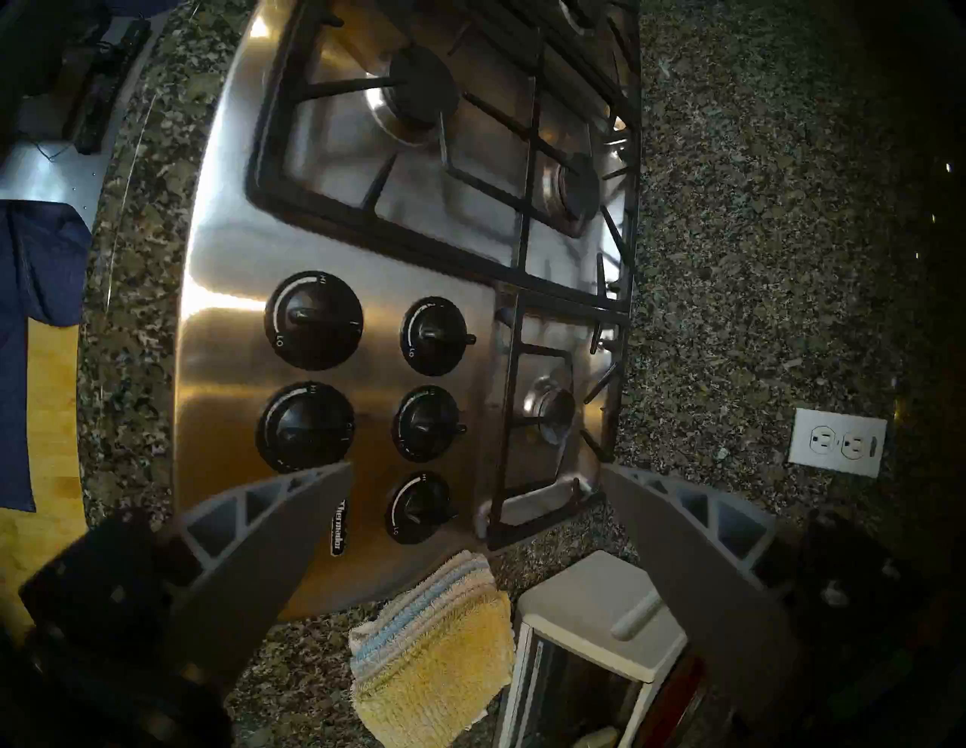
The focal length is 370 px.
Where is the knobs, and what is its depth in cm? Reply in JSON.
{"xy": [315, 319], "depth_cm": 23.8}
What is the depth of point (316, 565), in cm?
26.4
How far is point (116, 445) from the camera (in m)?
0.181
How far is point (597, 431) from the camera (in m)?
0.506
